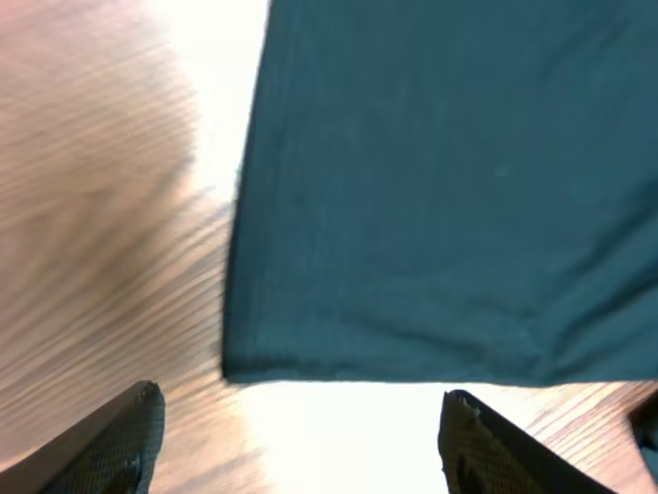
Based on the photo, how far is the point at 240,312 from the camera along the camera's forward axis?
27.5cm

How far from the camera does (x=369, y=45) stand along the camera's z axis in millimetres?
258

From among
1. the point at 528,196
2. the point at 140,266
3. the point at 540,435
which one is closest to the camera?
the point at 140,266

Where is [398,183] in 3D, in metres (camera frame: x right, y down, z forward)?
(0.043, -0.040, 0.282)

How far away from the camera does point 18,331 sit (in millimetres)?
243

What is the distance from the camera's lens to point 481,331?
323 millimetres

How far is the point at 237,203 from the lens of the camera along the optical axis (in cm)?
26.0

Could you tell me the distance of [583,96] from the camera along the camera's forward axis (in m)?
0.303

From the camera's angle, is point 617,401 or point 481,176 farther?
point 617,401

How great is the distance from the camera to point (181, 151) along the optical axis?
24.5cm

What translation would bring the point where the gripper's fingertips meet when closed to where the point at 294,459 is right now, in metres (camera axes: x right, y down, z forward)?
(-0.019, 0.115, 0.216)

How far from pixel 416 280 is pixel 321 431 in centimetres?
12.4

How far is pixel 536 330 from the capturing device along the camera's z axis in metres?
0.335

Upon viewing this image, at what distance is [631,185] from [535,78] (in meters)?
0.113

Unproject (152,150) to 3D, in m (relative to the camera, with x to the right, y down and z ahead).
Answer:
(-0.097, -0.053, 0.241)

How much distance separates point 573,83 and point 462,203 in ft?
0.351

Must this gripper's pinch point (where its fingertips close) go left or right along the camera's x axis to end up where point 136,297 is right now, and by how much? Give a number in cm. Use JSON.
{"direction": "left", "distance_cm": 10.8}

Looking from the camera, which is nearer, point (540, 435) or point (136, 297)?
point (136, 297)

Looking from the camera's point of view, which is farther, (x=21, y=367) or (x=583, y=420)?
(x=583, y=420)

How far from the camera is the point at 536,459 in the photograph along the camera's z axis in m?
0.065

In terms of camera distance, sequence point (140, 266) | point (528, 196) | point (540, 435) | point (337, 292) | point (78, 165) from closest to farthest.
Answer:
point (78, 165), point (140, 266), point (337, 292), point (528, 196), point (540, 435)

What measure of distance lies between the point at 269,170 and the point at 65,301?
0.140 m

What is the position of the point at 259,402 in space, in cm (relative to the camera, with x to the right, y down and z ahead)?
(-4.6, 10.4, 29.4)

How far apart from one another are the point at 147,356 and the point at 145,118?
0.140 meters

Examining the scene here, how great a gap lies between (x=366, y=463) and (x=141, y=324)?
0.627ft

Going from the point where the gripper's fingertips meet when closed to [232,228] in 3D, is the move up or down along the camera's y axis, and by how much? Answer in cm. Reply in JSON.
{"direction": "up", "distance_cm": 4.5}

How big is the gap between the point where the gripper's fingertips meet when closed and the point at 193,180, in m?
0.185
